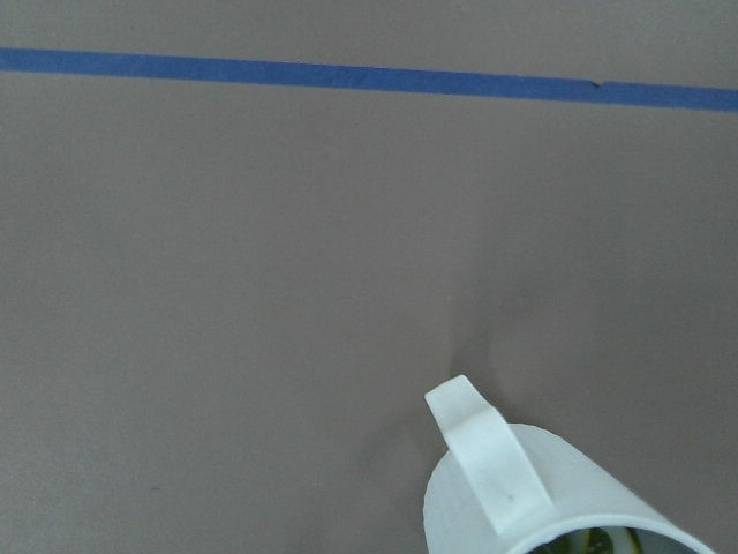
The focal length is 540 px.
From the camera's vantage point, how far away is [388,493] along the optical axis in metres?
0.234

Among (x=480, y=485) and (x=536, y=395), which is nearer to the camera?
(x=480, y=485)

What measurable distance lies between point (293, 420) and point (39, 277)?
12.6 centimetres

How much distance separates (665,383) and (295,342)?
6.43 inches

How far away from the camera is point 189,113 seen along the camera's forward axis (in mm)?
232

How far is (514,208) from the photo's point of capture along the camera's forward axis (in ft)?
0.767

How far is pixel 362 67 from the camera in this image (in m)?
0.232

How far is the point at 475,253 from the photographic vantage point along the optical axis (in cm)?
23.4

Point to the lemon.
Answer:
[595, 540]

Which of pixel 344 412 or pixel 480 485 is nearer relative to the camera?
pixel 480 485

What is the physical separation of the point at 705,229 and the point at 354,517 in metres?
0.199

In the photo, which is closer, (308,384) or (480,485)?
(480,485)

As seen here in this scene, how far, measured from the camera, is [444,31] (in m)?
0.233

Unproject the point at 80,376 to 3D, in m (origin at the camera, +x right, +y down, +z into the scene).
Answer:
(-0.126, 0.042, 0.233)

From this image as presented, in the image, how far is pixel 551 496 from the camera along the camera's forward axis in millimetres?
149

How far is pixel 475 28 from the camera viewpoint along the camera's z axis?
0.764ft

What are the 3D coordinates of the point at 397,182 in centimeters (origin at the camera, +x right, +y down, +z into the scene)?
(1.2, -4.2, 23.3)

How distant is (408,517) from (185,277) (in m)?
0.143
